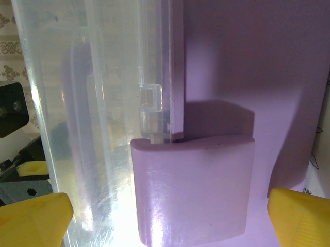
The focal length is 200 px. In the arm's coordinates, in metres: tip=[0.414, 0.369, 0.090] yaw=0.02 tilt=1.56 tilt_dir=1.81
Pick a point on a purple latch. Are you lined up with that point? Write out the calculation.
Purple latch: pixel (193, 188)
Going straight down, the gripper lands at: (256, 199)
Error right in the image: about 0.018 m, after correcting for the viewing angle (in raw pixels, the point is left of the landing spot)
Error up in the image: about -0.006 m, after correcting for the viewing angle (in raw pixels, the point is above the landing spot)
Image right, in the arm's axes = (cos(yaw), sin(yaw)) = (cos(0.02), sin(0.02)) = (1.000, 0.020)
Image up, in the arm's axes = (-sin(yaw), cos(yaw)) = (-0.020, 1.000)
Move = error right * image right + error up * image up = 0.018 * (1.000, 0.020) + (-0.006) * (-0.020, 1.000) = (0.018, -0.006) m
Goal = tip + move = (0.414, 0.369) + (0.018, -0.006) = (0.432, 0.363) m
Distance to move = sqrt(0.018^2 + (-0.006)^2) = 0.019 m
Lined up (within 0.02 m)? 0.019 < 0.02, so yes
